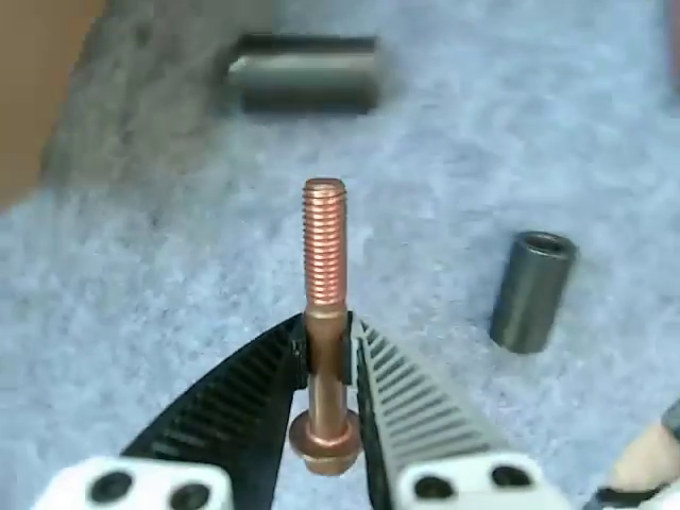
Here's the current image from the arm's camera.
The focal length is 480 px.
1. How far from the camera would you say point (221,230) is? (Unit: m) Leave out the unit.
0.140
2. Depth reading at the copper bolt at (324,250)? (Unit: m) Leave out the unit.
0.112
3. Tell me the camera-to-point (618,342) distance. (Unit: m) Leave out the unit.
0.154
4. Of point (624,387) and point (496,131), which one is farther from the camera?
point (624,387)
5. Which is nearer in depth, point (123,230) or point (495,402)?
point (123,230)
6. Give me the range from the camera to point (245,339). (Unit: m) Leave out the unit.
0.157
